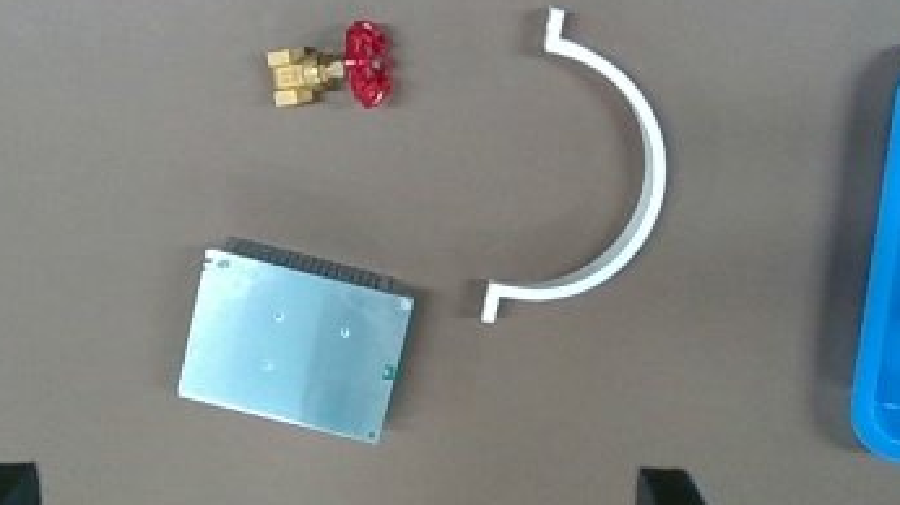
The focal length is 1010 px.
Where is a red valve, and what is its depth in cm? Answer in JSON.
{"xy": [368, 58], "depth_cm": 59.1}
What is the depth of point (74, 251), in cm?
65.7
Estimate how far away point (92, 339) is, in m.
0.67
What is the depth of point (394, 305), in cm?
61.4
